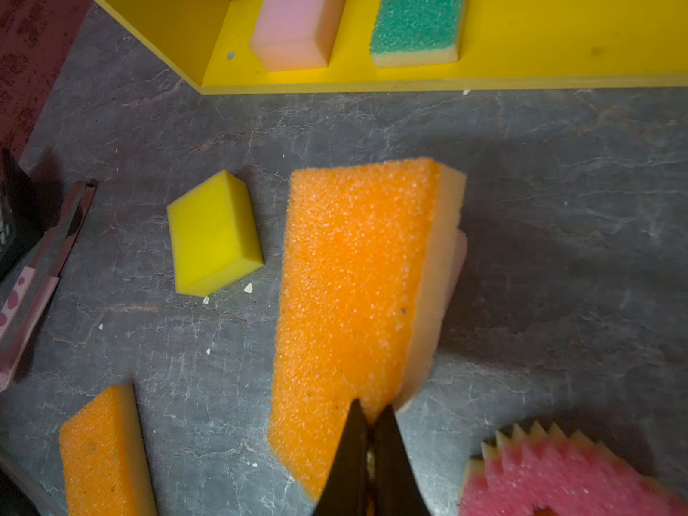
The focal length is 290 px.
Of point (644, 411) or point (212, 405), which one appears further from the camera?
point (212, 405)

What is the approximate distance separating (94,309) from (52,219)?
169 millimetres

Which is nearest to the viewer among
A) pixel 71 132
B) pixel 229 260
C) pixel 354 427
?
pixel 354 427

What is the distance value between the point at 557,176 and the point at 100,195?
493 mm

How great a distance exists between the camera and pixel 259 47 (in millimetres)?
267

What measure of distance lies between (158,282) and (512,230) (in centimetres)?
33.1

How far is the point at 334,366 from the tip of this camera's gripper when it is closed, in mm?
17

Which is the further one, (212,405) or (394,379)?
(212,405)

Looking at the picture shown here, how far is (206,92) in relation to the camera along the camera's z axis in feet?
1.128

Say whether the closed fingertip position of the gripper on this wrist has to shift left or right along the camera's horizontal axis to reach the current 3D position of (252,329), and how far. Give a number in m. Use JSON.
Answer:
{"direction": "left", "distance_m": 0.083}

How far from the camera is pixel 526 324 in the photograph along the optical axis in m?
0.176

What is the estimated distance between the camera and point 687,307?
14.7 centimetres

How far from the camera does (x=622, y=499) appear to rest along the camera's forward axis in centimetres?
11.8

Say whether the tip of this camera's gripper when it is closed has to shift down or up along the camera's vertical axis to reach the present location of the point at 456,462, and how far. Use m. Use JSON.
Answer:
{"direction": "down", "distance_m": 0.070}

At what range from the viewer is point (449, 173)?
0.081 metres

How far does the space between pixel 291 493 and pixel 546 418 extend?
17.8 centimetres

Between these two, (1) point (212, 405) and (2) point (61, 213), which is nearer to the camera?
(1) point (212, 405)

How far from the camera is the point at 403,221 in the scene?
0.082m

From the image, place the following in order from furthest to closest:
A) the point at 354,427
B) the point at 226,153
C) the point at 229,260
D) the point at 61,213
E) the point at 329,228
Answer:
the point at 61,213 > the point at 226,153 > the point at 229,260 > the point at 329,228 > the point at 354,427

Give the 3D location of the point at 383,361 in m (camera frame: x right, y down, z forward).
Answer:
(0.012, 0.027, 0.082)

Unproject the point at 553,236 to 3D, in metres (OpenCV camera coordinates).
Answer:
(0.137, -0.013, 0.179)

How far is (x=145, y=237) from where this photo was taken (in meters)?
0.335

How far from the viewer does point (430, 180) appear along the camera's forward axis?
0.255 ft

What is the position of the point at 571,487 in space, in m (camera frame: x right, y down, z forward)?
(0.103, 0.097, 0.126)

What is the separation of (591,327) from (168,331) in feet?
1.121

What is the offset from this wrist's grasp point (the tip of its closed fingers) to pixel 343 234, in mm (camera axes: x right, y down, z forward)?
(-6, -56, 6)

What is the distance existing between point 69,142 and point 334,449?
568mm
